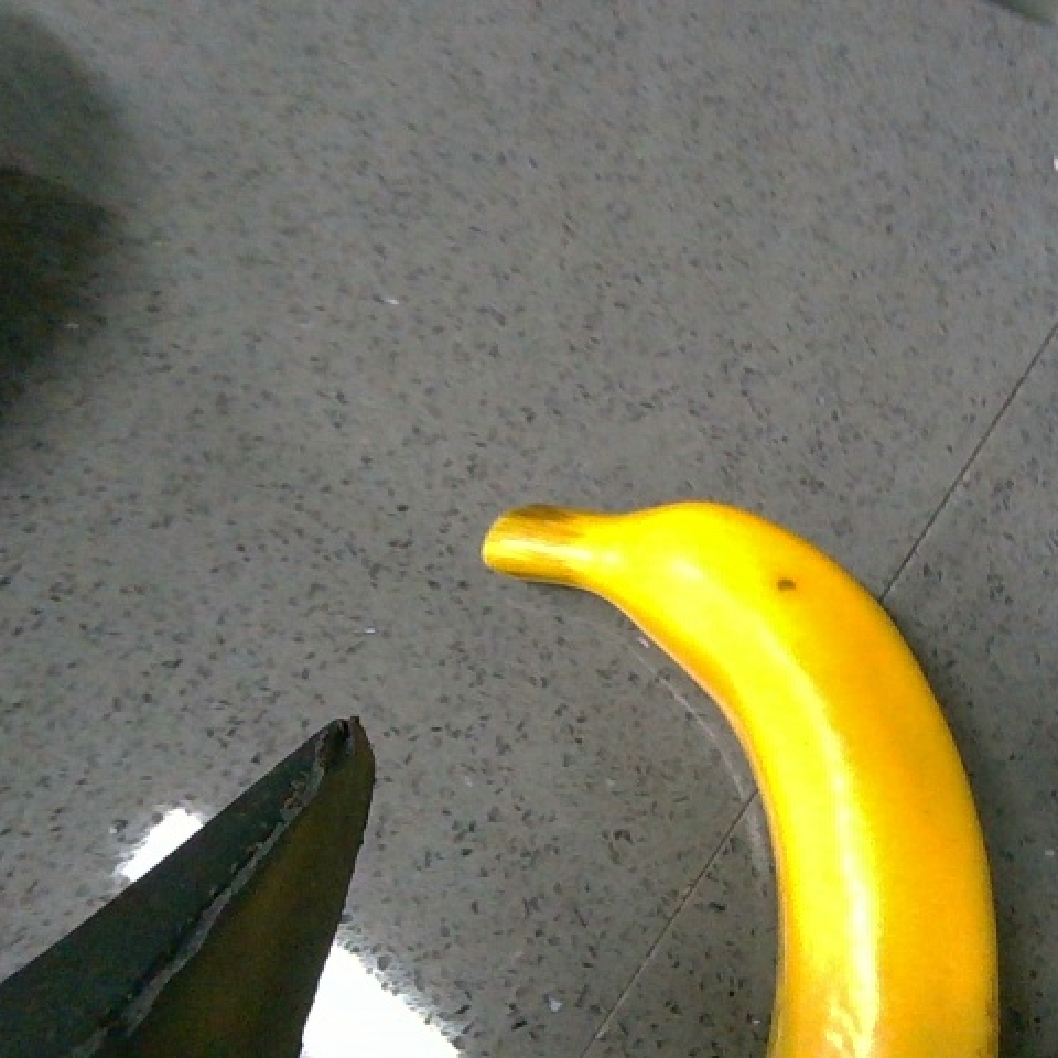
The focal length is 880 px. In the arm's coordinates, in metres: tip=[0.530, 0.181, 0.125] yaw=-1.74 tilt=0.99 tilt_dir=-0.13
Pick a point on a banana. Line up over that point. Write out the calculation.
Banana: pixel (884, 964)
Spot straight below the gripper: (690, 847)
Error right in the image ≈ 0.030 m
Error up in the image ≈ -0.022 m
Image right, in the arm's axes = (cos(yaw), sin(yaw)) = (cos(-1.74), sin(-1.74)) = (-0.168, -0.986)
Image up, in the arm's axes = (-sin(yaw), cos(yaw)) = (0.986, -0.168)
Move = error right × image right + error up × image up = 0.030 × (-0.168, -0.986) + (-0.022) × (0.986, -0.168) = (-0.027, -0.026) m
Target = tip + move = (0.530, 0.181) + (-0.027, -0.026) = (0.503, 0.155) m
Distance to move = √((-0.027)² + (-0.026)²) = 0.037 m
Lined up already (within 0.02 m)? 0.037 ≥ 0.02, so no
